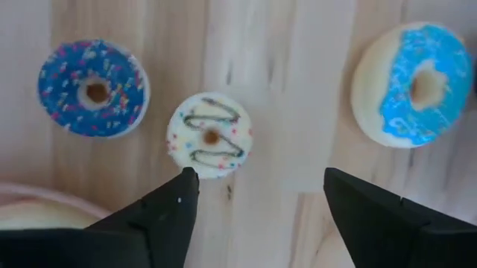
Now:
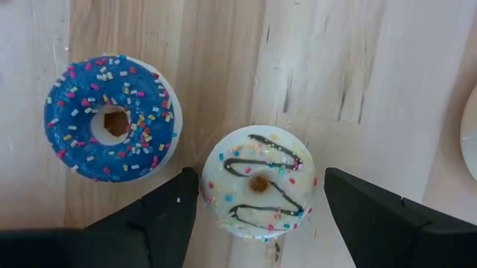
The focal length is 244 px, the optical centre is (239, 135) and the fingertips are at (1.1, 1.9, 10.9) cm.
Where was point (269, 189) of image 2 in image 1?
[217, 138]
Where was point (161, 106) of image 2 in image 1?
[134, 77]
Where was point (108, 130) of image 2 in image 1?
[90, 98]
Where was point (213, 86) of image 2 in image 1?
[172, 64]
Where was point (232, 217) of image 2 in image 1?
[192, 160]
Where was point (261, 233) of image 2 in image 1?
[214, 171]
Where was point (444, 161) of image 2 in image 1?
[341, 116]
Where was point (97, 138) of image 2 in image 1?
[82, 103]
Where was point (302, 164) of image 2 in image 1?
[240, 118]
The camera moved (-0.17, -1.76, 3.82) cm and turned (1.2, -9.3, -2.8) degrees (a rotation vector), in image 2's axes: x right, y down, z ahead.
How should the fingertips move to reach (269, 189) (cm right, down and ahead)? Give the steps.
Same point in image 1: (217, 138)
Lens distortion: small
With the camera's turn undone = (217, 138) rotated by (-1.2, 9.3, 2.8) degrees = (256, 143)
Disparity in y = 143 - 189 = -46 px
Pixels from centre = 143 - 135 = 8 px
Depth = (focal length × move down - pixels from centre × move ahead) / disparity = (244 × (-1.76) - 8 × 3.82) / (-46) = (-429.44 - 30.56) / (-46) = -460 / (-46) = 10.0 cm
Right of the camera = (x - centre x) × depth / focal length = (269 - 239) × 10.0 / 244 = 1.2 cm
Down from the camera = (y - centre y) × depth / focal length = (189 - 135) × 10.0 / 244 = 2.2 cm
Offset = (right, down, depth) - fingertips = (1.2, 2.2, 10.0) - (1.1, 1.9, 10.9) = (0.1, 0.3, -0.9) cm
Between the fingers? yes
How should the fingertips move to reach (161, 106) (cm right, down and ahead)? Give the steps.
Same point in image 1: (134, 77)
Lens distortion: small
With the camera's turn undone = (134, 77) rotated by (-1.2, 9.3, 2.8) degrees = (181, 81)
Disparity in y = 81 - 106 = -25 px
Pixels from centre = 81 - 135 = -54 px
Depth = (focal length × move down - pixels from centre × move ahead) / disparity = (244 × (-1.76) - (-54) × 3.82) / (-25) = (-429.44 - (-206.28)) / (-25) = -223.16 / (-25) = 8.9 cm
Right of the camera = (x - centre x) × depth / focal length = (161 - 239) × 8.9 / 244 = -2.8 cm
Down from the camera = (y - centre y) × depth / focal length = (106 - 135) × 8.9 / 244 = -1.1 cm
Offset = (right, down, depth) - fingertips = (-2.8, -1.1, 8.9) - (1.1, 1.9, 10.9) = (-3.9, -3.0, -2.0) cm
Between the fingers? no
